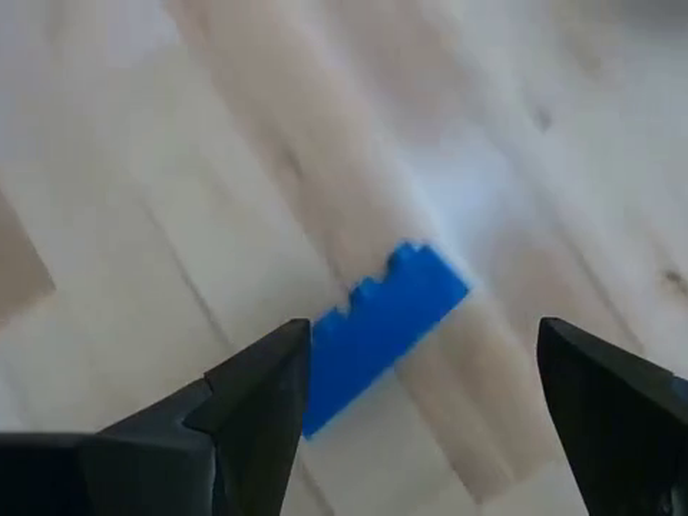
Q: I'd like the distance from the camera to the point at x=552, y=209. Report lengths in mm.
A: The camera is 157 mm from the point at x=552, y=209.
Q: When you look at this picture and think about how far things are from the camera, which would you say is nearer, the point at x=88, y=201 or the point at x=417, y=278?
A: That's the point at x=417, y=278.
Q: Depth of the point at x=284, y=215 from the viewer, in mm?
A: Roughly 168 mm from the viewpoint.
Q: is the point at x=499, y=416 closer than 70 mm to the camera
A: no
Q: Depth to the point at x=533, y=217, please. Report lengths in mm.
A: It's roughly 158 mm from the lens.
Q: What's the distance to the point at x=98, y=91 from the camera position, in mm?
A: I'd say 178 mm.
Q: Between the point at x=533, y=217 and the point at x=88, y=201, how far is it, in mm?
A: My estimate is 160 mm.
